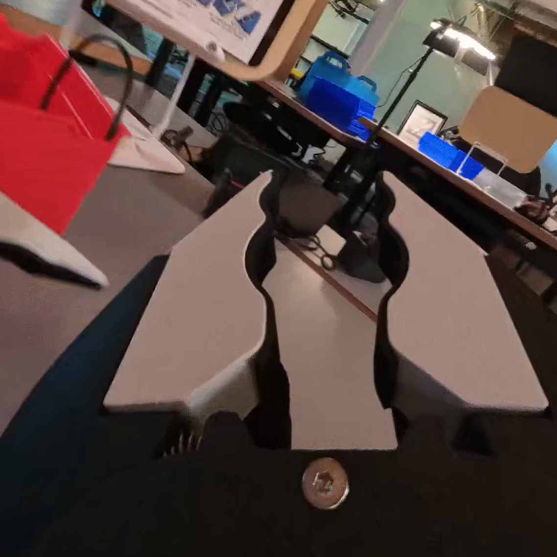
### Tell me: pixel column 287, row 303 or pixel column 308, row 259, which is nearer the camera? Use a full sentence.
Between pixel column 287, row 303 and pixel column 308, row 259, the one closer to the camera is pixel column 287, row 303.

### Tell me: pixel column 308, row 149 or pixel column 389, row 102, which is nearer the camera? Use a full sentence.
Between pixel column 308, row 149 and pixel column 389, row 102, the one closer to the camera is pixel column 308, row 149.

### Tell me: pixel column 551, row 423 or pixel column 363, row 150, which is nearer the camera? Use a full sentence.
Between pixel column 551, row 423 and pixel column 363, row 150, the one closer to the camera is pixel column 551, row 423.

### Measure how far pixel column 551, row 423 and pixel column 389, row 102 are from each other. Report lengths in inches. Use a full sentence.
A straight line from pixel column 551, row 423 to pixel column 389, row 102 would be 163 inches long.

